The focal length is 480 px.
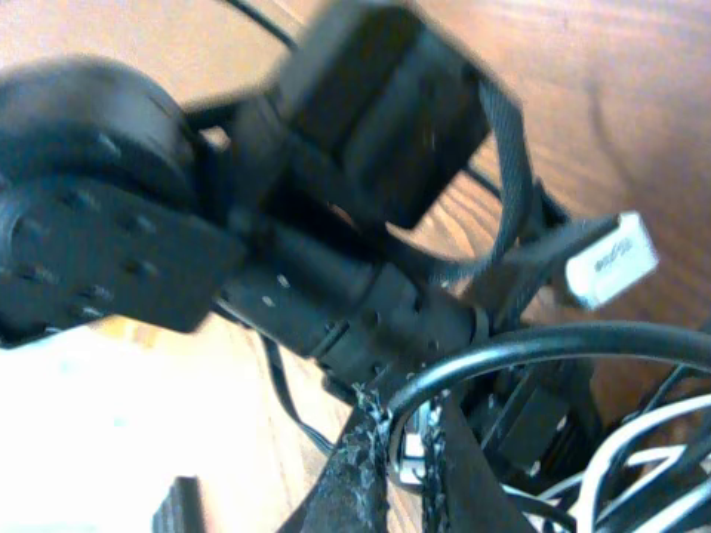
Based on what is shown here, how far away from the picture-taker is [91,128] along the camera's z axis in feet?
0.39

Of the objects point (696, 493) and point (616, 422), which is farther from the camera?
point (616, 422)

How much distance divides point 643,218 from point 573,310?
0.211ft

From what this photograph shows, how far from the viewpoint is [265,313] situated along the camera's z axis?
0.531 ft

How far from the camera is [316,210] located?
6.54 inches

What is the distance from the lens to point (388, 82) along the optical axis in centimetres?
14.0

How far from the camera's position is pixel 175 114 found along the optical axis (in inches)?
6.49

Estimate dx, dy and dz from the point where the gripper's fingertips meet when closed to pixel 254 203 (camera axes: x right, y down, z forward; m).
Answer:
(-0.037, -0.053, 0.048)

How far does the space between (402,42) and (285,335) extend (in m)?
0.10

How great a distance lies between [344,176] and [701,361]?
0.338 feet

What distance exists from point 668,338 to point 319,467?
358mm

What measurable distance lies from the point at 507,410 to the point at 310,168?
10.2 cm

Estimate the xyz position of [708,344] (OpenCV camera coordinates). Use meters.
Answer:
(0.061, 0.014, 0.078)

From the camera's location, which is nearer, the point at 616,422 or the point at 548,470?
the point at 548,470

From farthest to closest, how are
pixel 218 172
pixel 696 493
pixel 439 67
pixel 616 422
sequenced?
pixel 616 422 → pixel 696 493 → pixel 218 172 → pixel 439 67

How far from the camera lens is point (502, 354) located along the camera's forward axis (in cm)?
8.5

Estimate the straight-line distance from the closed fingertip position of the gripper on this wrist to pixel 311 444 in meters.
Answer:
0.34

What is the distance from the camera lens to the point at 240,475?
0.48m

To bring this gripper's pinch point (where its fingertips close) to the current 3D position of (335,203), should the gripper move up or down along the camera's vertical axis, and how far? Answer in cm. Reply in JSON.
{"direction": "up", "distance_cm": 5.4}

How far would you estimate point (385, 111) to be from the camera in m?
0.14

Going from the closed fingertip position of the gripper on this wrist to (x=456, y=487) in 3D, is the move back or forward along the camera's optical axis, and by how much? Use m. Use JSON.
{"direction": "back", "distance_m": 0.031}

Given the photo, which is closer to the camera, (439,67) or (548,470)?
(439,67)

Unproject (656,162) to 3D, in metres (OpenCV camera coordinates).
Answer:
(0.174, -0.060, 0.262)

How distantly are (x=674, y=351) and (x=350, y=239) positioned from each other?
109 millimetres

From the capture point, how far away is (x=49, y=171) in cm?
11.5

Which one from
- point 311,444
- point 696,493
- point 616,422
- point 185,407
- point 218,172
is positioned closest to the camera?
point 218,172

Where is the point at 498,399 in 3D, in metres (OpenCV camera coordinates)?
(0.052, 0.048, 0.170)
